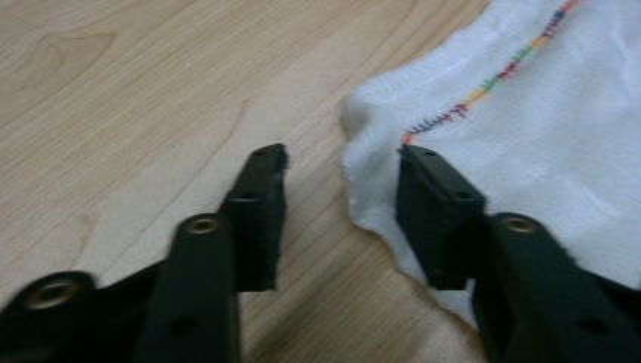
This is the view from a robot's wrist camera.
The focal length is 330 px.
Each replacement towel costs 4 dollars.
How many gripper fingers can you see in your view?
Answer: Two fingers
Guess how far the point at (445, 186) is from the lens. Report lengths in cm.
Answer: About 7.6 cm.
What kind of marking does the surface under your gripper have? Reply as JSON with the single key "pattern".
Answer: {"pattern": "wood grain"}
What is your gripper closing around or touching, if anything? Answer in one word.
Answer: Cloth
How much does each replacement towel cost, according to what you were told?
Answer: Each replacement towel costs 4 dollars.
